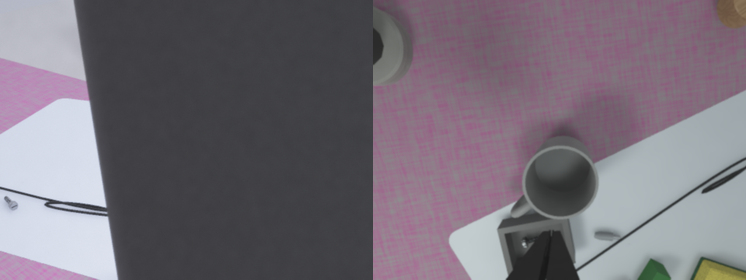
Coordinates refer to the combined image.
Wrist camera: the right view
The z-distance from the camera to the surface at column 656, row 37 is 29.9 cm.
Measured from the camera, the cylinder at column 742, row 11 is 25.8 cm away.
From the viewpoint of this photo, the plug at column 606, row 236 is 33.0 cm away.
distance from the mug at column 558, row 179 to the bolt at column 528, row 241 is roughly 9.4 cm
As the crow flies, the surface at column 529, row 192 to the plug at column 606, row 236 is 14.0 cm.
